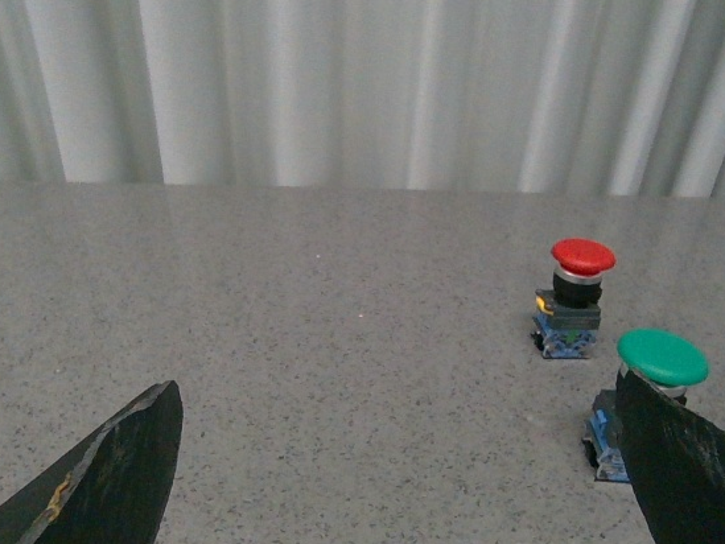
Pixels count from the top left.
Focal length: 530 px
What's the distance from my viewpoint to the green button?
252 millimeters

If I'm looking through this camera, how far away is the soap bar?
I can't find the soap bar in this picture.

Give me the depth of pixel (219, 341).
369 millimeters

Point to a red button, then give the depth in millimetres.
(581, 258), 332 millimeters

